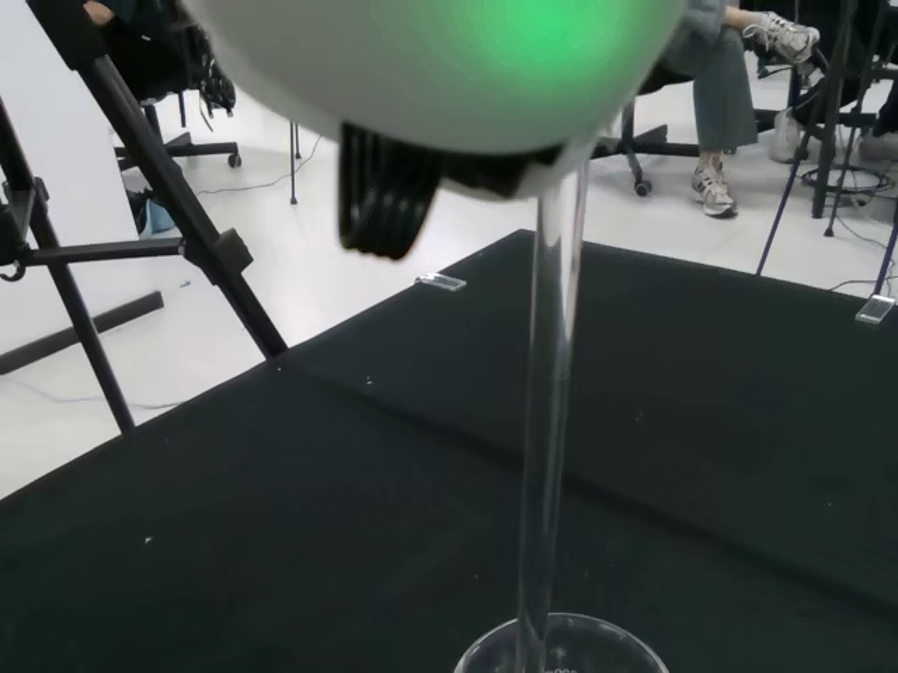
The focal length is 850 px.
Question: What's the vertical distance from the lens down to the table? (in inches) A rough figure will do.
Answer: About 12 inches.

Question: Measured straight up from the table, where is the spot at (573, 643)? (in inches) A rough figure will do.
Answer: About 4 inches.

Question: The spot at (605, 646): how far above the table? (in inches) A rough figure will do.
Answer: About 4 inches.

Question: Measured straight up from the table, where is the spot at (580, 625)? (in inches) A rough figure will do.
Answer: About 4 inches.

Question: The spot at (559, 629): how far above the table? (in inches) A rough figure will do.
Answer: About 4 inches.

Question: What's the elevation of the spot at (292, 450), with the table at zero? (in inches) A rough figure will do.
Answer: About 0 inches.

